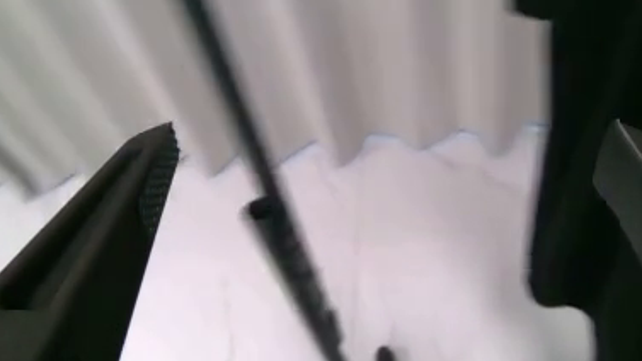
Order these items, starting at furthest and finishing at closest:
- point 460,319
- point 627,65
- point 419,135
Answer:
point 419,135, point 460,319, point 627,65

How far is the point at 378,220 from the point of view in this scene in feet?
4.392

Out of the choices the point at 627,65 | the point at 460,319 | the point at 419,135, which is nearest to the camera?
the point at 627,65

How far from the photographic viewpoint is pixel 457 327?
113.7 cm

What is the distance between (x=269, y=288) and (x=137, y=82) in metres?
0.580

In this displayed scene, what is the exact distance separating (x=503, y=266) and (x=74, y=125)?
110.7 centimetres

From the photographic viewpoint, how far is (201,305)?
1.288 metres

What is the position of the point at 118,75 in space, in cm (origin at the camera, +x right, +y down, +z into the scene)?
(-47.5, -24.8, 131.6)

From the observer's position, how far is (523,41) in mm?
1181

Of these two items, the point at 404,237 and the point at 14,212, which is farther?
the point at 14,212

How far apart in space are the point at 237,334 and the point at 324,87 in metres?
0.588

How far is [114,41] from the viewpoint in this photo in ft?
4.069

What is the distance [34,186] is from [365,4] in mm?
1099

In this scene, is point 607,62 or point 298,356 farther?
point 298,356

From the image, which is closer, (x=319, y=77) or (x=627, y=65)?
(x=627, y=65)

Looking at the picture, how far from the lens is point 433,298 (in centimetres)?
118.7

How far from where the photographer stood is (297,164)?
148.7cm

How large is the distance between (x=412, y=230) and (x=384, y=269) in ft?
0.394

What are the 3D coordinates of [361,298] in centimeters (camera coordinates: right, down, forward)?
(9.2, 25.8, 122.5)

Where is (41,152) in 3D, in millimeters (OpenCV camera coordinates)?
(-754, -77, 1530)

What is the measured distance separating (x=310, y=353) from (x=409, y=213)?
39.9 centimetres

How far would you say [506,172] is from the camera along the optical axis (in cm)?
134.3

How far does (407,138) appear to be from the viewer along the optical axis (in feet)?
4.710
